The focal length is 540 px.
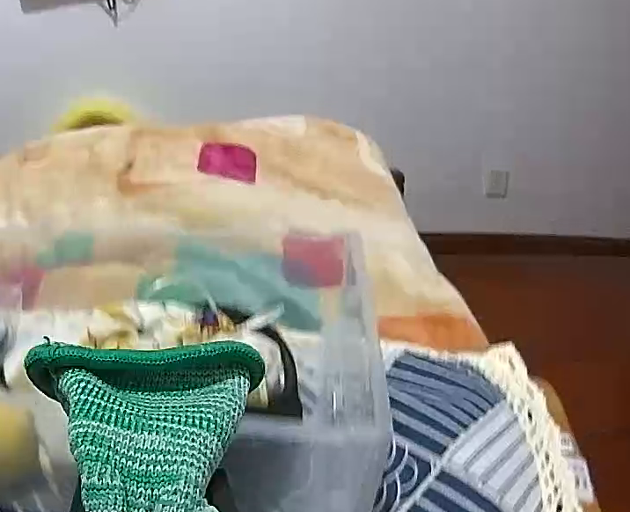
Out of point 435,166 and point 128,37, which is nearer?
point 128,37

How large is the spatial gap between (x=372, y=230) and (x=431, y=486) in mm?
488

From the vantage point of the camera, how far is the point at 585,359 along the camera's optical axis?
4.645 ft

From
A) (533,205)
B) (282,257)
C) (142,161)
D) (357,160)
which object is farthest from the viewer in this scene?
(533,205)

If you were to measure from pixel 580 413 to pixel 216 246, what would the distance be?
4.017 ft

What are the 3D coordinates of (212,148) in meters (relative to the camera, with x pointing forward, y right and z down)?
(0.802, -0.147, -0.164)

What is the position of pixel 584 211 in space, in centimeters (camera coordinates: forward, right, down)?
(191.4, 105.4, -21.0)

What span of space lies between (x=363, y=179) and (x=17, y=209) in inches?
19.99

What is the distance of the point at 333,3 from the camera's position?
146.0 cm

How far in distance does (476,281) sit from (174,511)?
5.710 ft

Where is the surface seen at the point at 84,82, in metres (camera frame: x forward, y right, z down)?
(1.423, -0.625, -0.527)

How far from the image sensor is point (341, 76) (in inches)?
61.52

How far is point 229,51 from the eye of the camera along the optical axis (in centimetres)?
147.3

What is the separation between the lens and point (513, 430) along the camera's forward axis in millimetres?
260

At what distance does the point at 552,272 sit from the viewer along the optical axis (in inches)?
72.76

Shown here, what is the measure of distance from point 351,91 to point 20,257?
4.591 ft

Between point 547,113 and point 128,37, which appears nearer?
point 128,37

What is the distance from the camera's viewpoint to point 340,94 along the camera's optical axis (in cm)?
158.7

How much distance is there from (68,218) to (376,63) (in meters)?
1.158

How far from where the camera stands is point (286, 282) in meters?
0.320

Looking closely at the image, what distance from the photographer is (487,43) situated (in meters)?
1.582

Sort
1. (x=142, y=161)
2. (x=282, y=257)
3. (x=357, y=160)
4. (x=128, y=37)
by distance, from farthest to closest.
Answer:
(x=128, y=37) > (x=357, y=160) > (x=142, y=161) > (x=282, y=257)

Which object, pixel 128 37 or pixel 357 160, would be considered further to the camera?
pixel 128 37
